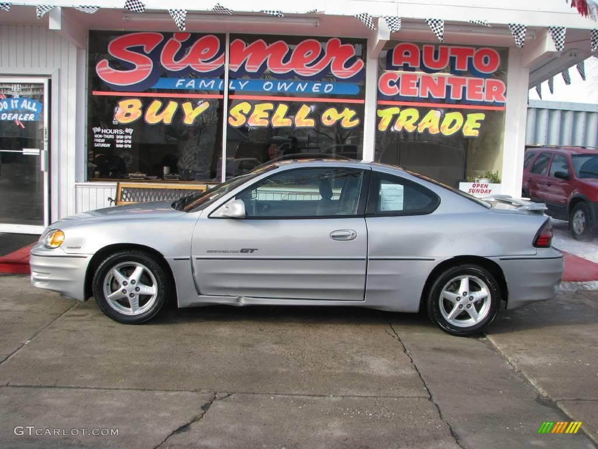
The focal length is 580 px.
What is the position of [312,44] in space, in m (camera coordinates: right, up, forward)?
(0.21, 2.79, 9.08)

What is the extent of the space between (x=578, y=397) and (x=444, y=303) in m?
1.45

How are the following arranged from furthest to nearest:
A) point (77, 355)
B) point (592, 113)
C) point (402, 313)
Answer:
point (592, 113) > point (402, 313) > point (77, 355)

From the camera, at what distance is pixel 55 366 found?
4.41 m

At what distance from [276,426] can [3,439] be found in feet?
5.17

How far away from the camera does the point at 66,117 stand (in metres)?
9.02

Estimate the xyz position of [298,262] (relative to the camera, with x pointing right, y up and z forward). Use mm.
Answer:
(-8, -334, 5180)

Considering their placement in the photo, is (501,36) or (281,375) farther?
(501,36)

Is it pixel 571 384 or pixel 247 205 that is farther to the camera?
pixel 247 205

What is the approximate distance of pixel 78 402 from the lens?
3846 millimetres

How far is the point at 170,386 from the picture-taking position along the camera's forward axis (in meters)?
4.12

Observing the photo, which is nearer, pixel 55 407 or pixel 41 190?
pixel 55 407

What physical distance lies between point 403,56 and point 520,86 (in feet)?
6.28

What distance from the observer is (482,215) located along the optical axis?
5.34 m

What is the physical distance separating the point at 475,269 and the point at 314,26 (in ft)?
16.0

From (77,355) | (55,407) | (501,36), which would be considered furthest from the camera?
(501,36)

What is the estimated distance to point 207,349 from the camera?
15.9 ft

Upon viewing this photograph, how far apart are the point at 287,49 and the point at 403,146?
2.39 m

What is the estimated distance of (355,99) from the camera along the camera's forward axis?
9.16 meters

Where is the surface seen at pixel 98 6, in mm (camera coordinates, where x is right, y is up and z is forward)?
(-2758, 3000, 8047)

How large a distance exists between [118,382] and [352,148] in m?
6.05

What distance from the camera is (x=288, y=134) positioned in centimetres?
920

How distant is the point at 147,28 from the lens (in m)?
8.94
